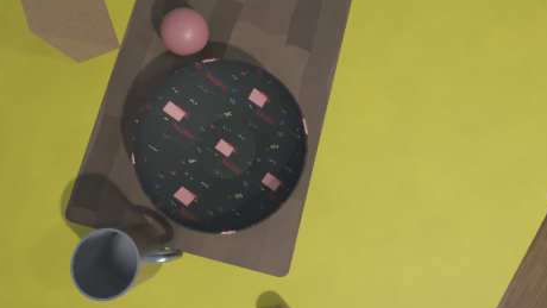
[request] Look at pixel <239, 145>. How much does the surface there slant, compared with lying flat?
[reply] 0 degrees
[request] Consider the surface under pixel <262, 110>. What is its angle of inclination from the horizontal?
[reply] 31 degrees
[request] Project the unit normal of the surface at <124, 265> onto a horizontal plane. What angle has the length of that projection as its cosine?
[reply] 90 degrees
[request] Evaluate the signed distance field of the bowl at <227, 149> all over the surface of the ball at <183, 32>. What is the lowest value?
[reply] 1 inch
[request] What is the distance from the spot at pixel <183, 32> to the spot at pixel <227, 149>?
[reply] 7 inches
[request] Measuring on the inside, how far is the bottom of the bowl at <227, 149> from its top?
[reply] 2 inches
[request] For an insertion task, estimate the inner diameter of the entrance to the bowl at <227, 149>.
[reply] 9 inches
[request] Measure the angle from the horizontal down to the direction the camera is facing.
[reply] 84 degrees
